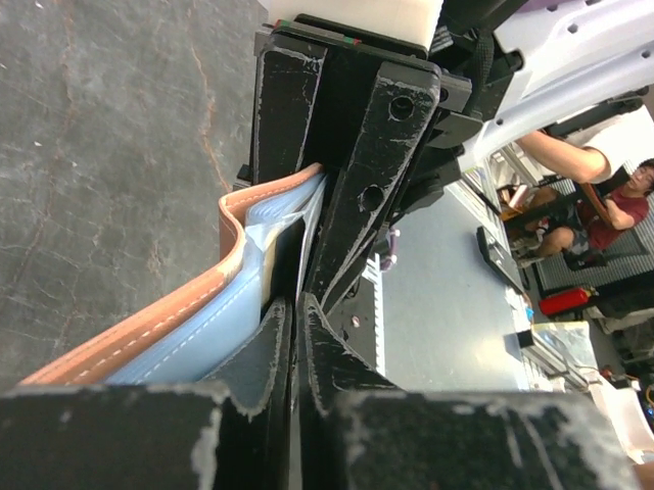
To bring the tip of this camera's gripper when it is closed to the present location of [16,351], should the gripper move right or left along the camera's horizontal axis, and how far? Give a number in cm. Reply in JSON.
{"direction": "left", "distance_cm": 14.7}

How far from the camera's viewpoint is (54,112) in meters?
0.28

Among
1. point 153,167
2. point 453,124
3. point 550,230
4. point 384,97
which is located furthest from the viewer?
point 550,230

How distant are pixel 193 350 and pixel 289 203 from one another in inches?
2.35

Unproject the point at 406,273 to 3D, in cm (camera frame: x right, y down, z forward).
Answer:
(9.9, 3.6, 56.5)

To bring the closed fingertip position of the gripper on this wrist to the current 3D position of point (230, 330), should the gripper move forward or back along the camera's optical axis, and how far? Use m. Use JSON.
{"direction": "back", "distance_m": 0.039}

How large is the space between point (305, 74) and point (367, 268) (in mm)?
365

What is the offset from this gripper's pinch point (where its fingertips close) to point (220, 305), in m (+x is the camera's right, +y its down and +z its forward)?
(-0.015, -0.004, -0.042)

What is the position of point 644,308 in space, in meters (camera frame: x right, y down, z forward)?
(2.576, 0.521, 3.723)

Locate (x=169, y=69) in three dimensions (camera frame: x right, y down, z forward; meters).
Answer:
(-0.142, -0.157, 0.386)

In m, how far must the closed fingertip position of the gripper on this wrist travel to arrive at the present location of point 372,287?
0.35

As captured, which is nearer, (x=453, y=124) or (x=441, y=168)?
(x=453, y=124)

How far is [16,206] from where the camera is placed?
0.794 feet

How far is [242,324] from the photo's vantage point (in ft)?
0.37

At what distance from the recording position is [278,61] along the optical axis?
145 millimetres

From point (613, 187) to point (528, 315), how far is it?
2.78 meters

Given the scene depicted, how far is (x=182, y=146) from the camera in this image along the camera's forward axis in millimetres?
362

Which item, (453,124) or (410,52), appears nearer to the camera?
(410,52)

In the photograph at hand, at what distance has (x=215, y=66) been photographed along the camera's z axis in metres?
0.44

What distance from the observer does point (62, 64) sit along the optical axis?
304 mm

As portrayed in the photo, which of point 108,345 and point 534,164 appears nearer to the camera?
point 108,345

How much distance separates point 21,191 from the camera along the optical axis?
0.25 metres

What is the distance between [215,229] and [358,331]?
0.17 meters

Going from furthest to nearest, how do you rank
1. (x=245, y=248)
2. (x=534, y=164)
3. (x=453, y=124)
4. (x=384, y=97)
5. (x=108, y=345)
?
(x=534, y=164) → (x=453, y=124) → (x=384, y=97) → (x=245, y=248) → (x=108, y=345)

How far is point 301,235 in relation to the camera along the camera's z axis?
0.481 feet

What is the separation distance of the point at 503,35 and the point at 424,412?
0.30 meters

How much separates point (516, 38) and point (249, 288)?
0.25m
